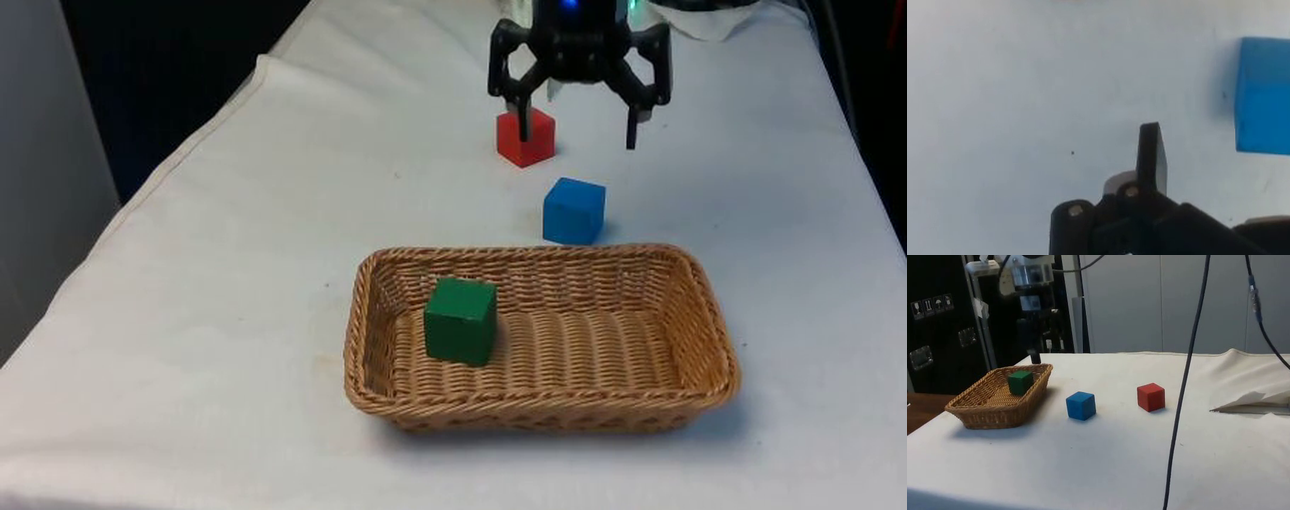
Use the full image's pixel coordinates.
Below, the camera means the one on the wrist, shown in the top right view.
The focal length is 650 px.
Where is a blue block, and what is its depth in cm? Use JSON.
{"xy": [1287, 94], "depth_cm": 35.1}
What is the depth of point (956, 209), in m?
0.489
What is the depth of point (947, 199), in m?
0.482
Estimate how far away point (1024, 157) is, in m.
0.452
